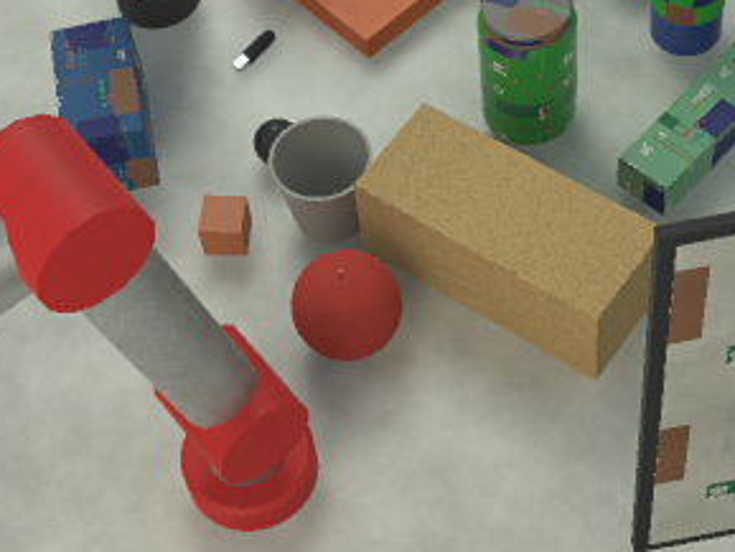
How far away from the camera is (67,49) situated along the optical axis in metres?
1.480

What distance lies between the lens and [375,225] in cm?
139.8

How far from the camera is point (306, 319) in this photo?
134.6 cm

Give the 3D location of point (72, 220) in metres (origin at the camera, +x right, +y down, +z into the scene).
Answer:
(-0.153, -0.029, 0.943)

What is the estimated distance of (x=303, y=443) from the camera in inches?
51.99

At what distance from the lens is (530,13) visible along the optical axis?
1380mm

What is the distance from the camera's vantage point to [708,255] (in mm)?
867

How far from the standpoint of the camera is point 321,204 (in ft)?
4.542

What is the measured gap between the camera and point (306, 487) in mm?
1317

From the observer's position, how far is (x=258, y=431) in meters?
1.222
